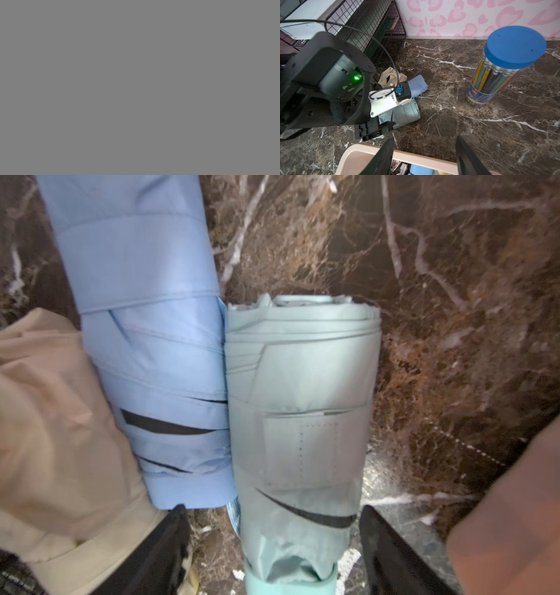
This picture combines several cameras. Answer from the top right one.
| Vertical end effector aim correction toward the blue lid at (515, 45) (wrist cam) | up |
| axial distance tip to the blue lid at (515, 45) (cm) | 9 |
| left or right from the fingertips to the blue lid at (515, 45) | right |
